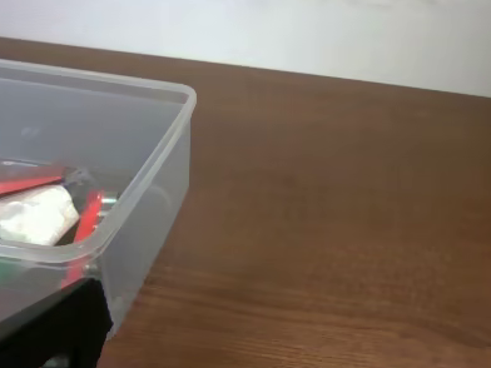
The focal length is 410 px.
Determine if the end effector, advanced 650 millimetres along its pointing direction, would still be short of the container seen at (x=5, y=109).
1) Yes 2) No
2) No
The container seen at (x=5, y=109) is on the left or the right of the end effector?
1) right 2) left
2) left
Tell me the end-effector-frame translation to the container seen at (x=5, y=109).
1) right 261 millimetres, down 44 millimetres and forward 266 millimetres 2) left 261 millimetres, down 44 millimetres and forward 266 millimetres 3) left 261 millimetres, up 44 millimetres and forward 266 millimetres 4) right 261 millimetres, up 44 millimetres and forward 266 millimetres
2) left 261 millimetres, down 44 millimetres and forward 266 millimetres
